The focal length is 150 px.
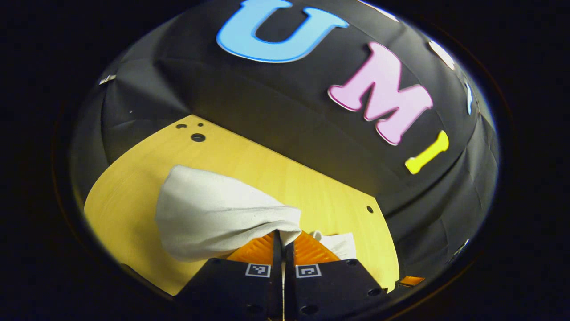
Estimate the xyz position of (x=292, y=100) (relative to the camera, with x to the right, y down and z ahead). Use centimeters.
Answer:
(2.3, -21.2, 39.1)

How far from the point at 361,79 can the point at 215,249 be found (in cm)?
50.0

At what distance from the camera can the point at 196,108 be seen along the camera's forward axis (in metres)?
0.49

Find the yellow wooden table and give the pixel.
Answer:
(133, 191)

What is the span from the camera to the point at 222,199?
12.1 cm

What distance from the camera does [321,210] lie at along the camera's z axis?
457 mm

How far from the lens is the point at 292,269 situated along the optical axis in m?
0.06

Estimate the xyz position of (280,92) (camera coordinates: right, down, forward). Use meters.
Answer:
(-0.012, -0.237, 0.374)

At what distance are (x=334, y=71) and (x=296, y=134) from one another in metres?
0.28

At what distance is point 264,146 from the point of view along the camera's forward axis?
0.59 m

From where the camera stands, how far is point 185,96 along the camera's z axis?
42.7cm

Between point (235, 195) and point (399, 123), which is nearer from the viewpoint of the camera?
point (235, 195)

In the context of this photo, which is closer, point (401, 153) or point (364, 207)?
point (401, 153)

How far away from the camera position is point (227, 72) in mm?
331

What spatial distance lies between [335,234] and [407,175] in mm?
544

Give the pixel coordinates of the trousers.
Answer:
(340, 244)

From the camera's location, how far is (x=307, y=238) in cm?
10.5

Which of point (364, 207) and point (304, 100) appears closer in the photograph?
point (304, 100)

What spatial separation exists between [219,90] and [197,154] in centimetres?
25.8
